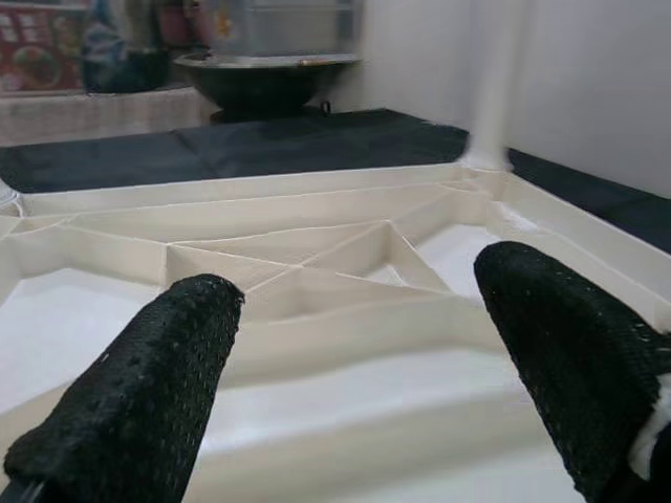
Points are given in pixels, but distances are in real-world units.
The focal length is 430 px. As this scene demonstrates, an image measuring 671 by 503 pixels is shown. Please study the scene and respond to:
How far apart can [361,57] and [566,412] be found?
3.214 ft

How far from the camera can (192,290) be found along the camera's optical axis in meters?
0.087

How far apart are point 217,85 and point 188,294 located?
91.3cm

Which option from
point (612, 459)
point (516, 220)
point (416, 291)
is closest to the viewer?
point (612, 459)

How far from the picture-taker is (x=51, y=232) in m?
0.281

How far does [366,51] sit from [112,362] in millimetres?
975

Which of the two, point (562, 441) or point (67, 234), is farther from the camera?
point (67, 234)

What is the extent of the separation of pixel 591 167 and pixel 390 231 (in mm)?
430

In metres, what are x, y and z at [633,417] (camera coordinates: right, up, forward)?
(0.040, -0.023, 0.059)

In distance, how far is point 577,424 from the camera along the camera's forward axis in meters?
0.069

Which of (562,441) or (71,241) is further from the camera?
(71,241)

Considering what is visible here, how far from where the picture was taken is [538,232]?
334mm

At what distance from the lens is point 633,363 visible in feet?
0.198

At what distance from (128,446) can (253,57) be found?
92.1cm

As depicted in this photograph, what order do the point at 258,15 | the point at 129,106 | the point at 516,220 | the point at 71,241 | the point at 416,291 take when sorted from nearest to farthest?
the point at 416,291
the point at 71,241
the point at 516,220
the point at 258,15
the point at 129,106

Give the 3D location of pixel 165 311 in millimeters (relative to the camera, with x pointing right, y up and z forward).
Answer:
(-31, -11, 76)

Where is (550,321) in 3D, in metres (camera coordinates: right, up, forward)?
(0.038, -0.013, 0.076)

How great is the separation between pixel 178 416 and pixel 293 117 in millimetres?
802

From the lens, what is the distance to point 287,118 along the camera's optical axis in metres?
0.811

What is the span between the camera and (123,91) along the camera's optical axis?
103.5cm

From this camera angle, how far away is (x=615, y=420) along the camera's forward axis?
61 millimetres

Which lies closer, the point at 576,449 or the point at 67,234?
the point at 576,449

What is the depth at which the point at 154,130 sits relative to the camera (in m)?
1.079
